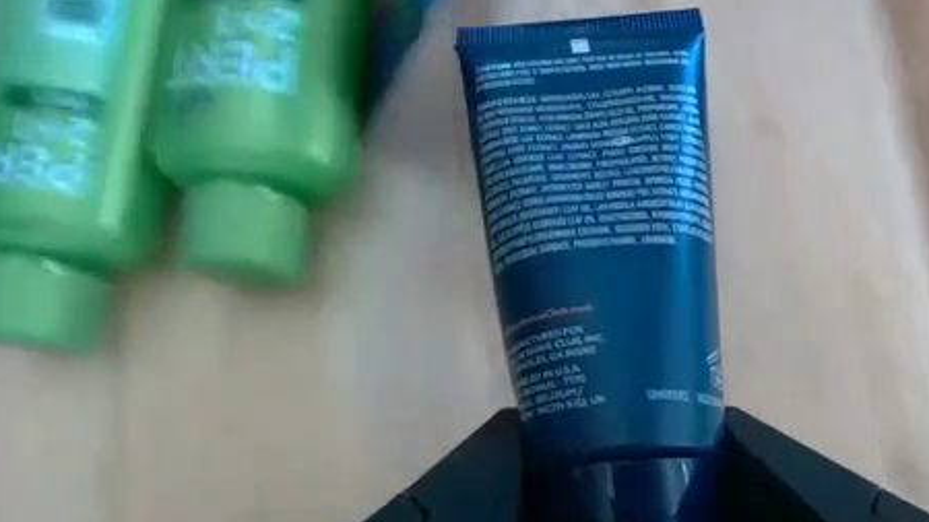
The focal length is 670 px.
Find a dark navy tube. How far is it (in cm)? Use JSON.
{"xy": [593, 273], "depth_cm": 9.3}
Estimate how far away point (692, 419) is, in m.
0.09
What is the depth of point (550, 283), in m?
0.09
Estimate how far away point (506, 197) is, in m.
0.10
